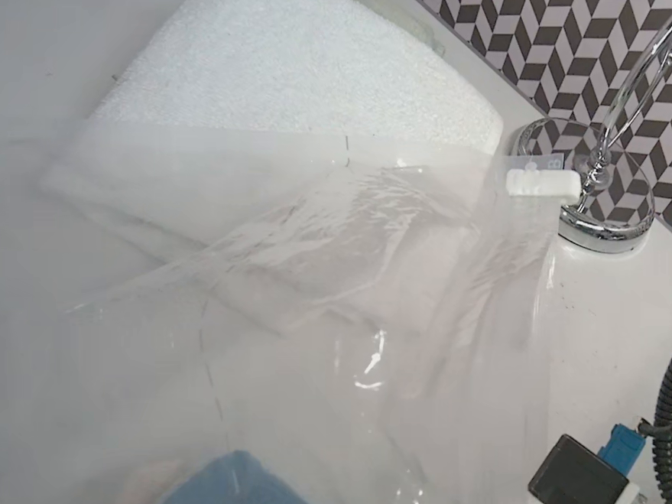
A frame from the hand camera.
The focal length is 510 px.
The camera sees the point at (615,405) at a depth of 0.320 metres.
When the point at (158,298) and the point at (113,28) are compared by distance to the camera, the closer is the point at (158,298).
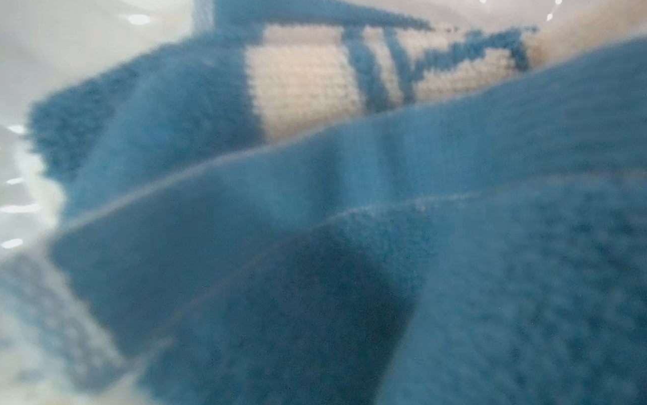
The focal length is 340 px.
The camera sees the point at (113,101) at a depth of 0.066 metres.
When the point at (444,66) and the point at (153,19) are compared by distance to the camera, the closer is the point at (444,66).
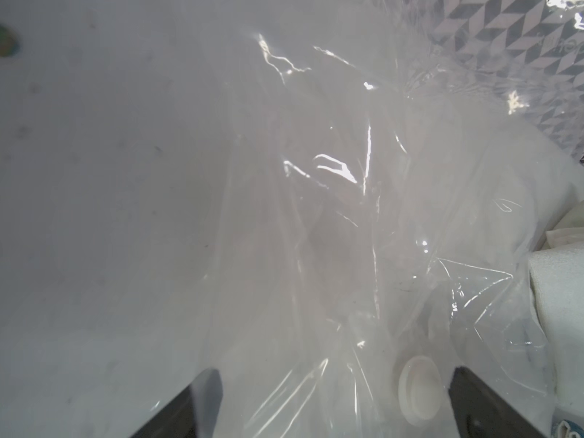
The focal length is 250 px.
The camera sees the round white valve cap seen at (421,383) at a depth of 0.224 metres.
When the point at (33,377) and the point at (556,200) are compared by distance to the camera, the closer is the point at (33,377).
